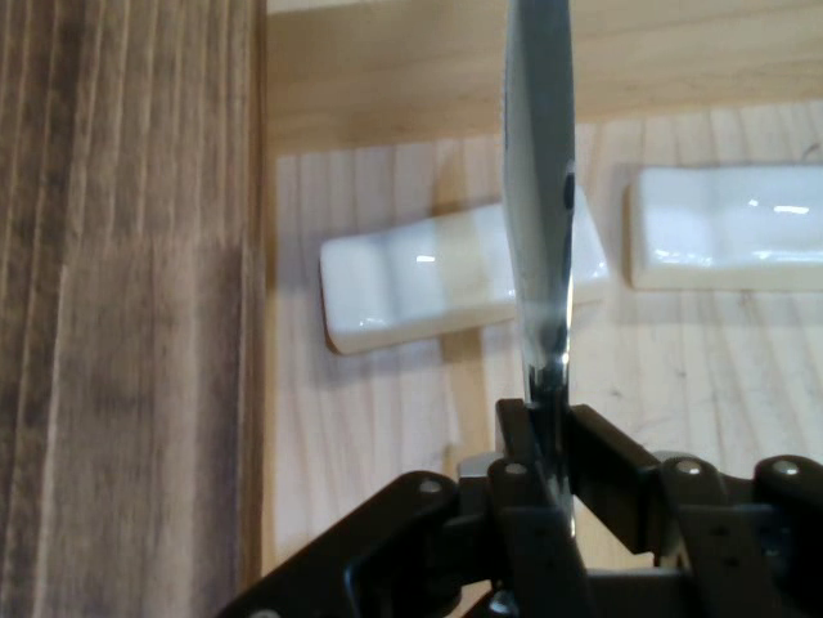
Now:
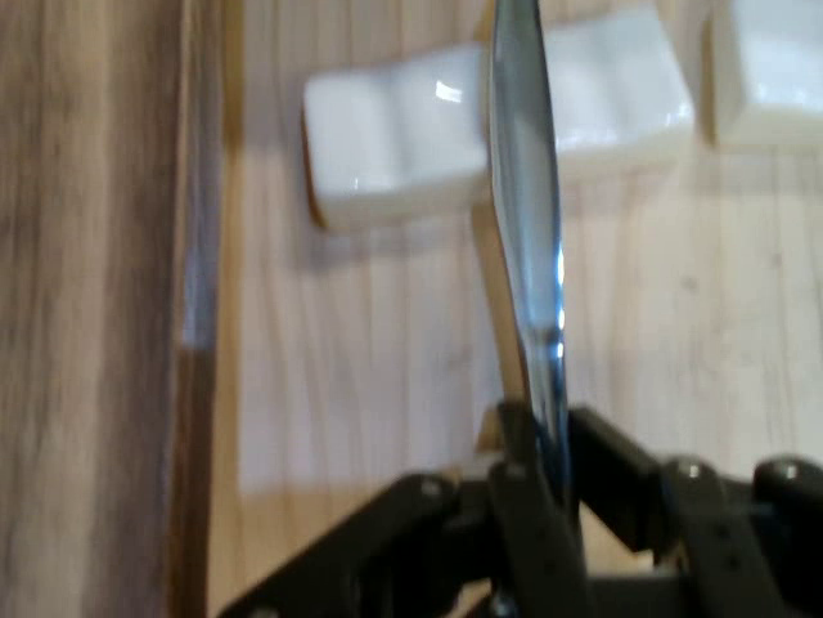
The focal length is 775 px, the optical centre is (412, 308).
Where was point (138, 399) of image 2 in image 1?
[217, 514]
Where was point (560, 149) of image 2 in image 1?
[511, 296]
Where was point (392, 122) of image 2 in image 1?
[387, 276]
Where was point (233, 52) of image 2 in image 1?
[267, 215]
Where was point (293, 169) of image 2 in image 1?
[314, 306]
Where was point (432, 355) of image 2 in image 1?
[421, 451]
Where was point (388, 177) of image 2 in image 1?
[384, 318]
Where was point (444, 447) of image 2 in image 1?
hidden
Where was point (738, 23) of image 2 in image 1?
[644, 198]
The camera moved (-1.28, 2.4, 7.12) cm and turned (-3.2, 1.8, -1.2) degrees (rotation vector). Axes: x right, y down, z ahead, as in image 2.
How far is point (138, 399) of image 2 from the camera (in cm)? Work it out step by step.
Same point in image 1: (217, 514)
Lens distortion: small
Without the rotation = (217, 514) rotated by (3.2, -1.8, 1.2) degrees = (190, 465)
Parallax in y = 465 - 399 = 66 px
Pixels from centre = 465 - 308 = 157 px
Depth = (focal length * move down - pixels from centre * move ahead) / parallax = (775 * 2.4 - 157 * 7.12) / 66 = (1860 - 1117.84) / 66 = 742.16 / 66 = 11.2 cm
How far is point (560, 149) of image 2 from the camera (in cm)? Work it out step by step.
Same point in image 1: (511, 296)
Lens distortion: small
Without the rotation = (511, 296) rotated by (3.2, -1.8, 1.2) degrees = (487, 255)
Parallax in y = 255 - 149 = 106 px
Pixels from centre = 255 - 308 = -53 px
Depth = (focal length * move down - pixels from centre * move ahead) / parallax = (775 * 2.4 - (-53) * 7.12) / 106 = (1860 - (-377.36)) / 106 = 2237.36 / 106 = 21.1 cm
